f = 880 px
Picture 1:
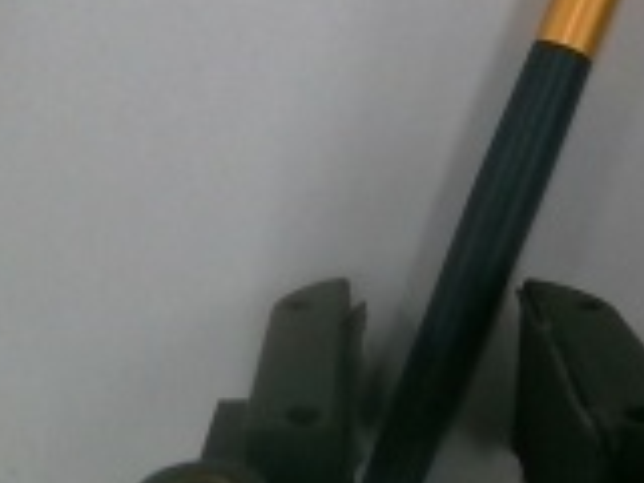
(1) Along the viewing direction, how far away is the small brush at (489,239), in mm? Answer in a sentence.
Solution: From the look of it, the small brush at (489,239) is 101 mm from the camera.
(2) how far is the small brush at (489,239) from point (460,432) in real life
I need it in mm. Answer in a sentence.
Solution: A straight line from point (460,432) to the small brush at (489,239) would be 25 mm long.
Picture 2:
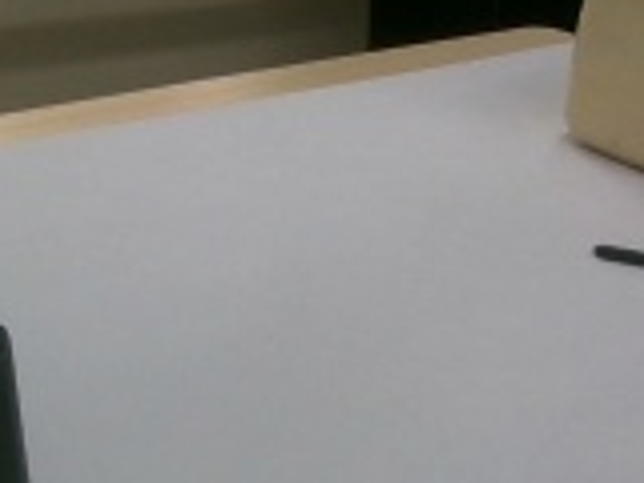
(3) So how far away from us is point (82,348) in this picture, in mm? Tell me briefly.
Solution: The distance from the camera to point (82,348) is 303 mm.
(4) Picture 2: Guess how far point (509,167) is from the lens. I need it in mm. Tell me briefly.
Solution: The distance from the camera to point (509,167) is 464 mm.
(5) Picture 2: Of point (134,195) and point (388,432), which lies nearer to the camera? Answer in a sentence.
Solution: Of the two, point (134,195) and point (388,432), the one nearest the camera is point (388,432).
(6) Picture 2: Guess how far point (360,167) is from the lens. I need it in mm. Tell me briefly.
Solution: The range from the camera to point (360,167) is 451 mm.
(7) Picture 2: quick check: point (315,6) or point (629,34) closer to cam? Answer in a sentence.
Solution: Looking at point (315,6) and point (629,34), what sits nearer the lens is point (629,34).
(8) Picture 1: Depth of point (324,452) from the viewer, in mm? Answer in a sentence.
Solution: The estimated depth of point (324,452) from the camera is 70 mm.
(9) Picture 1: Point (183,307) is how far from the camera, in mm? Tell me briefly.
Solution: Point (183,307) sits 108 mm from the camera.
